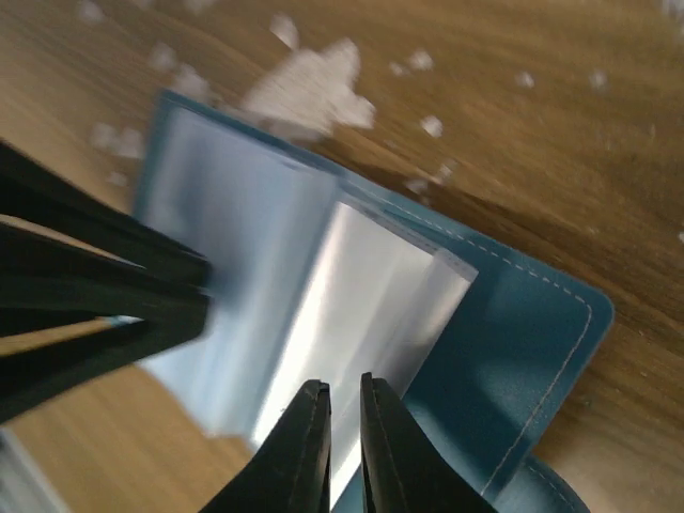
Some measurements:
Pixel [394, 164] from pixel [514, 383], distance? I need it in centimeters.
6.5 centimeters
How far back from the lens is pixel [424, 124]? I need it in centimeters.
11.4 centimeters
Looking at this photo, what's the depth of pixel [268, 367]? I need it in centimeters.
13.7 centimeters
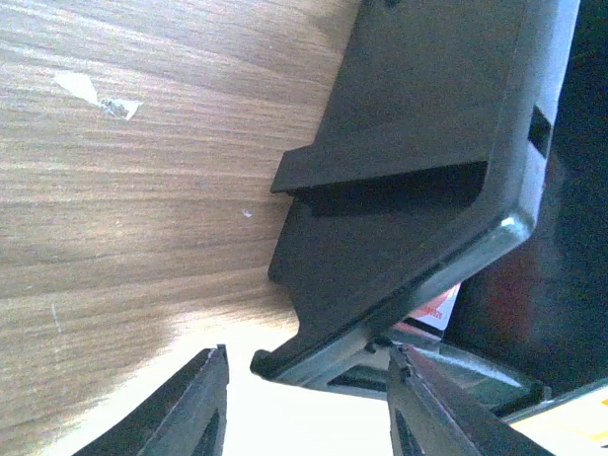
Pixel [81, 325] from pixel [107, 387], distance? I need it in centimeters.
1.7 centimeters
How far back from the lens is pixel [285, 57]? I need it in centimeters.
12.8 centimeters
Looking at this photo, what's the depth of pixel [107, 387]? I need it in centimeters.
9.5 centimeters
